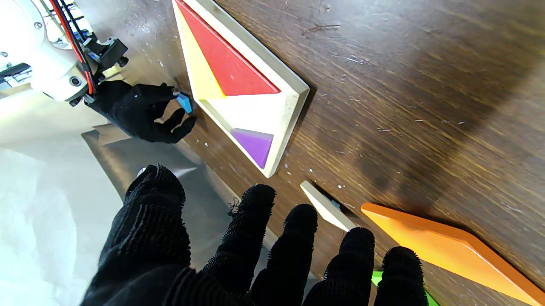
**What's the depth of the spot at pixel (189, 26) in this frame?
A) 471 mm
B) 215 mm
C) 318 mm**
B

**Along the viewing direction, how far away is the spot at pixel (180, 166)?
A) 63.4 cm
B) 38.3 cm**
A

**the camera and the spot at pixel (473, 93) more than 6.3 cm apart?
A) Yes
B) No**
A

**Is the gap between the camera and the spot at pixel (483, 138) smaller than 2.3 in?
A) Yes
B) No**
B

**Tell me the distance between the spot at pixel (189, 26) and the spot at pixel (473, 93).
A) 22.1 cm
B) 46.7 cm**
A

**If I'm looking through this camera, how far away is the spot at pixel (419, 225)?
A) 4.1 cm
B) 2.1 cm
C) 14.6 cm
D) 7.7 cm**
C

